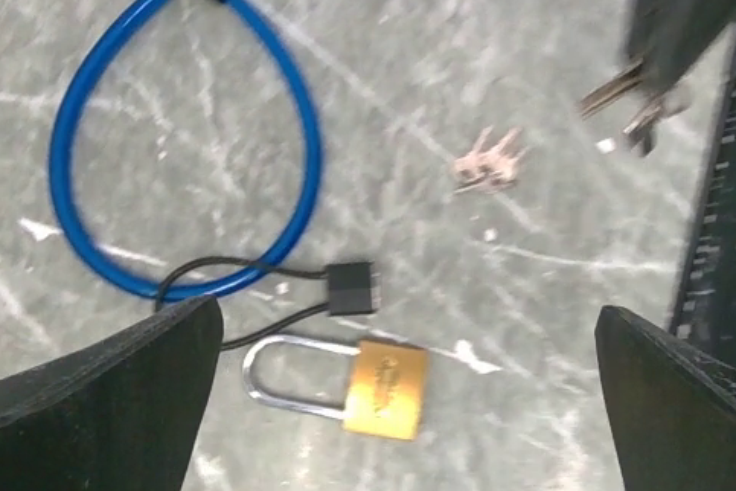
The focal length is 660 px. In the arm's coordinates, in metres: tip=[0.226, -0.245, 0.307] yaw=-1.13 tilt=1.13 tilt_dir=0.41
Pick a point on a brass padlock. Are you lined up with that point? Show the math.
Brass padlock: at (380, 410)
Where the gripper would land, going straight down: (393, 368)
Gap right in the picture ≈ -0.008 m
Gap up in the picture ≈ -0.026 m
Picture right, in the arm's axes = (cos(yaw), sin(yaw)) = (cos(-1.13), sin(-1.13)) = (0.427, -0.904)
Picture up, in the arm's axes = (-sin(yaw), cos(yaw)) = (0.904, 0.427)
Move = gap right · picture right + gap up · picture up = -0.008 · (0.427, -0.904) + (-0.026) · (0.904, 0.427) = (-0.027, -0.004) m
New position = tip + move = (0.226, -0.245) + (-0.027, -0.004) = (0.199, -0.249) m
Length of the move = √((-0.027)² + (-0.004)²) = 0.027 m
Lined up (within 0.02 m)? 0.027 ≥ 0.02, so no
